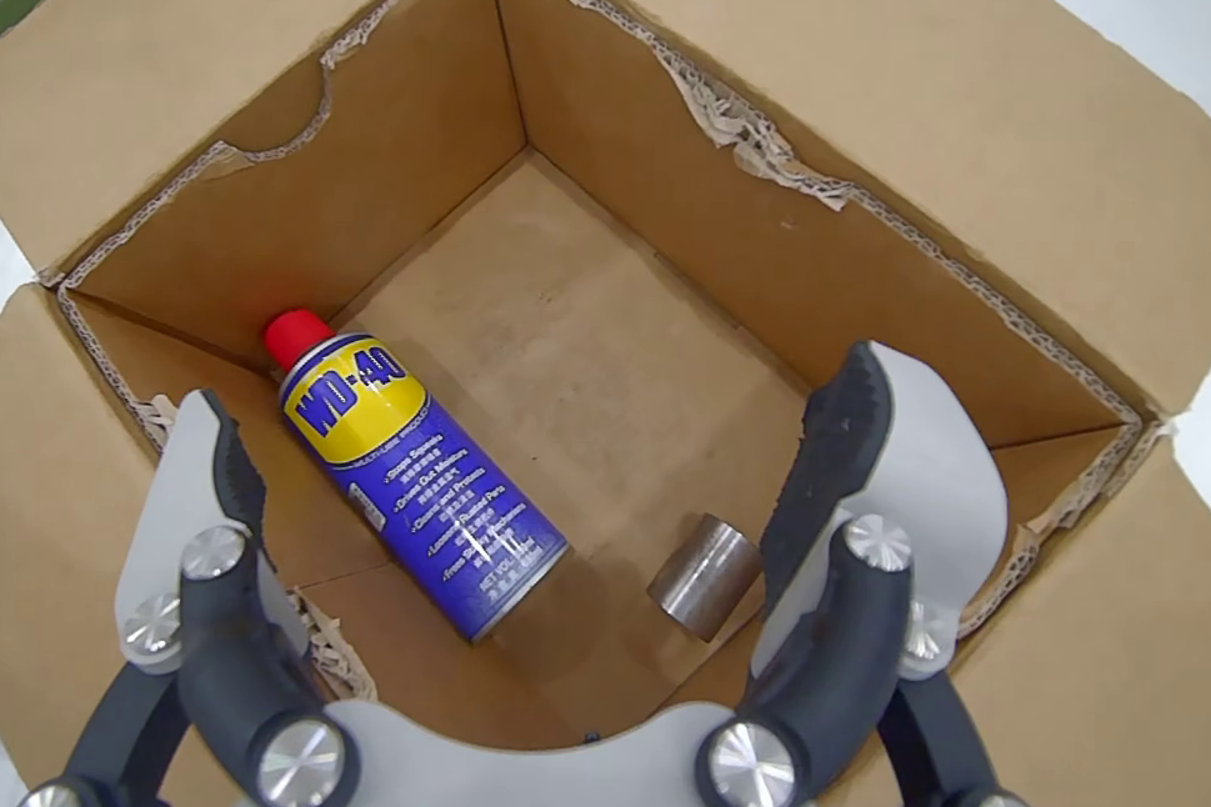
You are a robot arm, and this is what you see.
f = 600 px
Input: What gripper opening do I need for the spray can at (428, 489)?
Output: The spray can at (428, 489) is approximately 5.9 centimeters in width.
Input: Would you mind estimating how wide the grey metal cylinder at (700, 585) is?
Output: Side to side, the width of the grey metal cylinder at (700, 585) is about 3.8 centimeters.
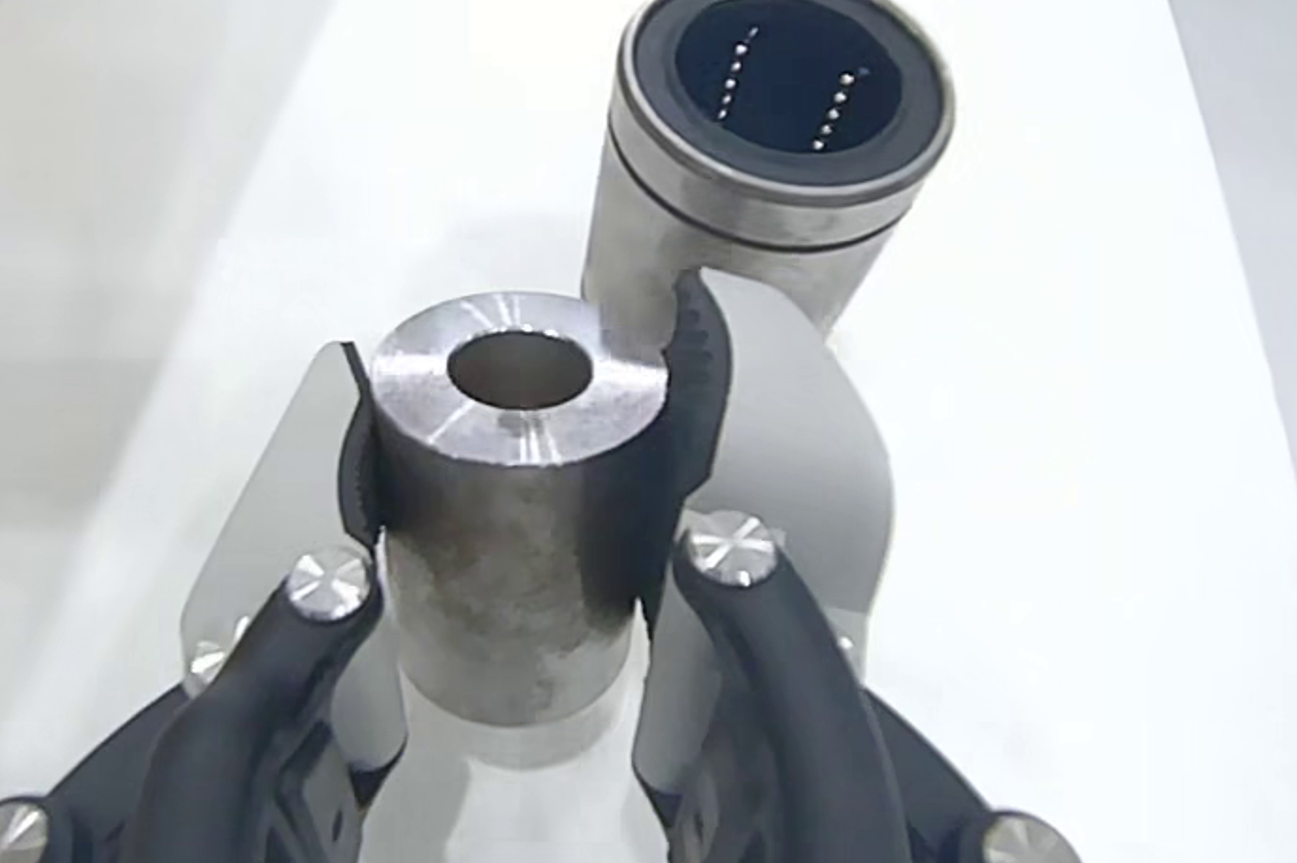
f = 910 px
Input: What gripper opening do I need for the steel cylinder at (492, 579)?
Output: The steel cylinder at (492, 579) is approximately 3.2 centimeters in width.
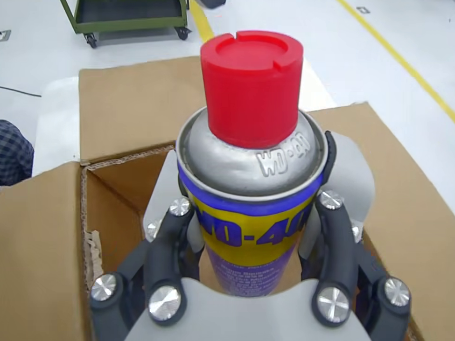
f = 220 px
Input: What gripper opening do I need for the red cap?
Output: The red cap is approximately 3.1 centimeters in width.
